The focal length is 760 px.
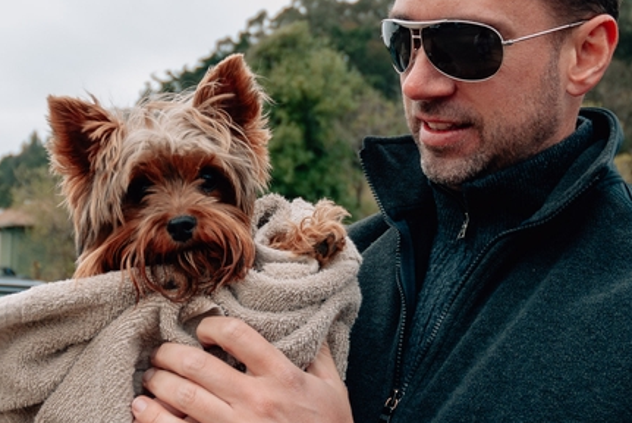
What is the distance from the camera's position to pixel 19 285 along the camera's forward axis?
6.59 m

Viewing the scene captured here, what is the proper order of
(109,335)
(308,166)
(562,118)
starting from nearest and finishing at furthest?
(109,335), (562,118), (308,166)

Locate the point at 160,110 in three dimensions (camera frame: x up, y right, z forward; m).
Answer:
(0.34, -0.52, 2.60)

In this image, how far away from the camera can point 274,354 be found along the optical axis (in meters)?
1.88

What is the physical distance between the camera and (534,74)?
88.6 inches

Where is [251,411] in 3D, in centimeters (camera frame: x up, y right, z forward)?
(-46, -15, 179)

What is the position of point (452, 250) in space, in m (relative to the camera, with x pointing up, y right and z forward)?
(-0.12, 0.41, 2.28)

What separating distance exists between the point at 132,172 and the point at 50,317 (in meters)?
0.57

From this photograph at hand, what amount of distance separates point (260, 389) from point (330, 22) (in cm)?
6188

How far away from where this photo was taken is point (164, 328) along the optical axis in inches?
78.9

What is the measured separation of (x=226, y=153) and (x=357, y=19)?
209ft

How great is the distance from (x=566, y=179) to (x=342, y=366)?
2.62ft

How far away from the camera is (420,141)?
90.7 inches

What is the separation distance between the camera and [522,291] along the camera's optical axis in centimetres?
193

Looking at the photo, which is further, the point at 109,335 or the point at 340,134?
the point at 340,134

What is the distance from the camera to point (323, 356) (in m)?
2.04

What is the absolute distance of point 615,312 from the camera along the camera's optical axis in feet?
5.62

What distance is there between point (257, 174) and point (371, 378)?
0.91 m

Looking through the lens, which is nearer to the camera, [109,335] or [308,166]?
[109,335]

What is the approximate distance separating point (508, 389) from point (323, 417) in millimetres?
438

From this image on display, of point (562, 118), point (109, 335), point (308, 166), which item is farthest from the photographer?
point (308, 166)

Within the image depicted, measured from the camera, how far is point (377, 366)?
6.99 feet

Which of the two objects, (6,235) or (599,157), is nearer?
(599,157)
